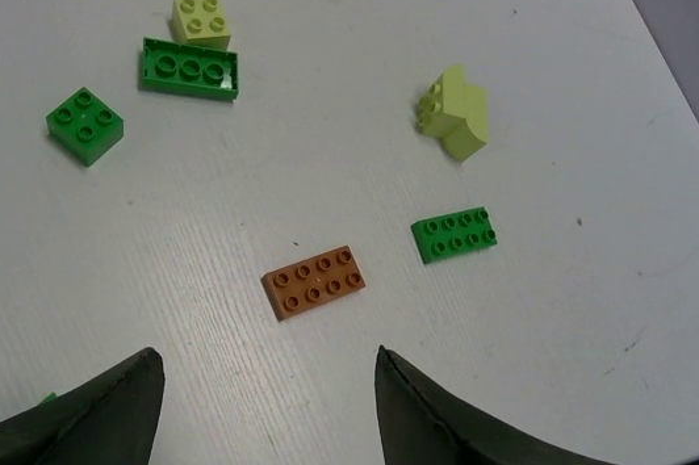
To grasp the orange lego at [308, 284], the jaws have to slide right.
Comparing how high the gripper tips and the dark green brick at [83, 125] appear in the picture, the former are lower.
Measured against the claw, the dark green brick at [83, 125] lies left.
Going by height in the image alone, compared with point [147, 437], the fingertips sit higher.
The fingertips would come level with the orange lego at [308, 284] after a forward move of 0.143 m.
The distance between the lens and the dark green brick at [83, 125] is 0.303 m.
